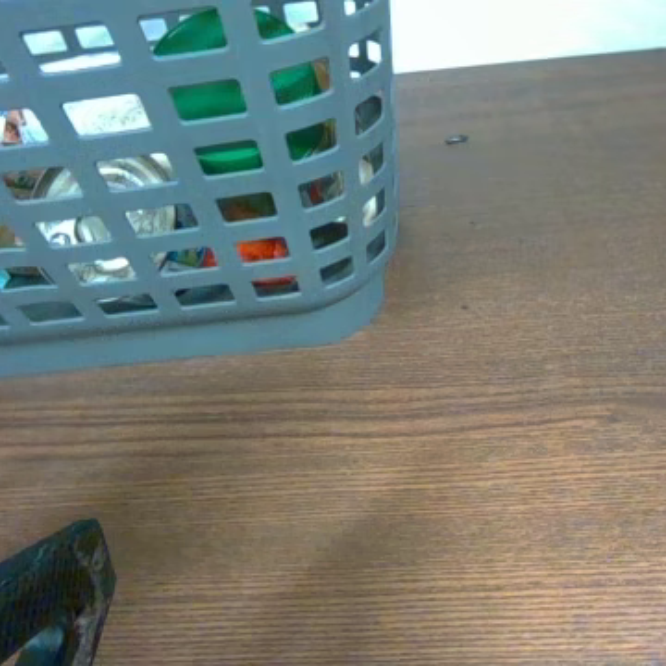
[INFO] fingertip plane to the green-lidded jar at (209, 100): 16 cm
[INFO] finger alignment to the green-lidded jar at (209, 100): 8 cm left and 6 cm up
